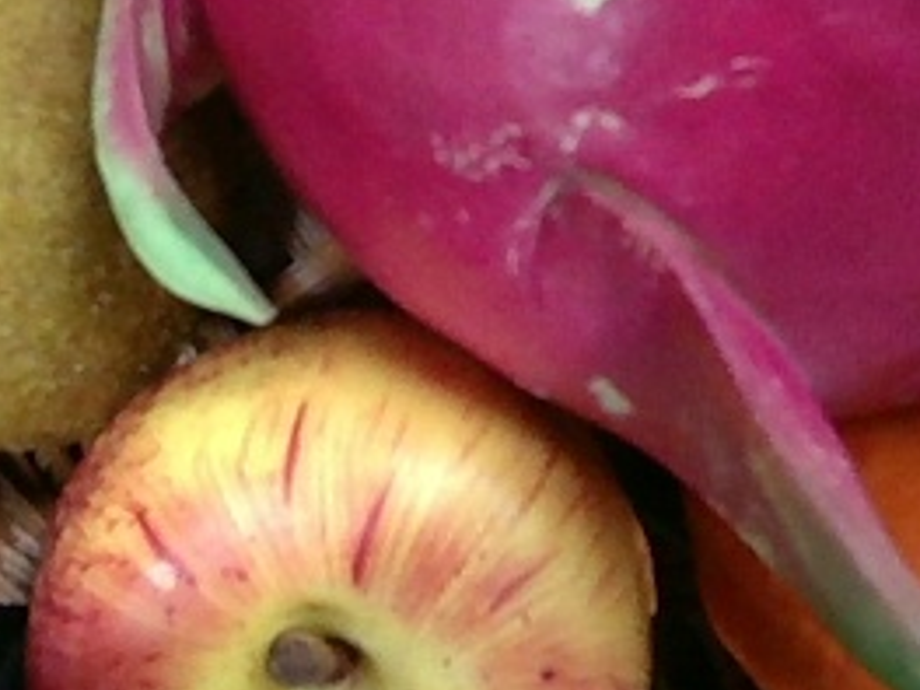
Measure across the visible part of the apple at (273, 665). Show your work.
Actual span ≈ 6.3 cm
Opposite edges: (29, 665), (648, 665)
Span in the image = 648 - 29 = 619 px
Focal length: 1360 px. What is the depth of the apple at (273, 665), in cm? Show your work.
Distance = focal length * actual span / span in the image = 1360 * 6.3 / 619 = 13.8 cm
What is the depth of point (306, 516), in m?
0.13
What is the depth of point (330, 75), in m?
0.12
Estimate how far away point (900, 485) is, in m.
0.14
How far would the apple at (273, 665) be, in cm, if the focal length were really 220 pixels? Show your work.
Distance = focal length * actual span / span in the image = 220 * 6.3 / 619 = 2.2 cm
